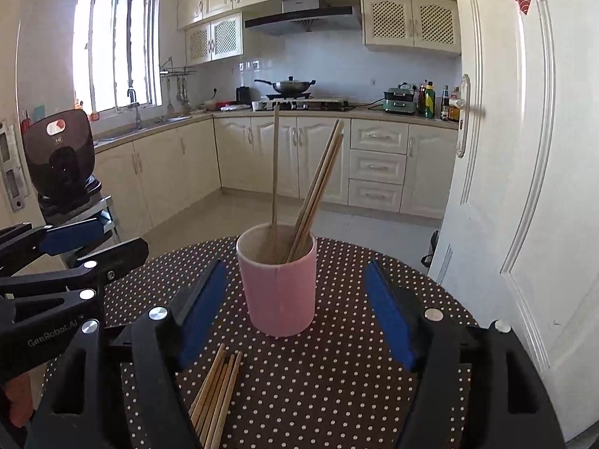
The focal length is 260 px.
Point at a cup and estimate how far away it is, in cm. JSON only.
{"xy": [279, 294], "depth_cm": 22.3}
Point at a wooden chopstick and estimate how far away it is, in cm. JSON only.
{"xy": [237, 363], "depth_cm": 21.8}
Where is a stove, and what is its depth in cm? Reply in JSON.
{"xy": [286, 103], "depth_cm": 195.2}
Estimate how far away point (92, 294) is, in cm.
7.4
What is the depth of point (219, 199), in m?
2.22
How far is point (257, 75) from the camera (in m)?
2.29
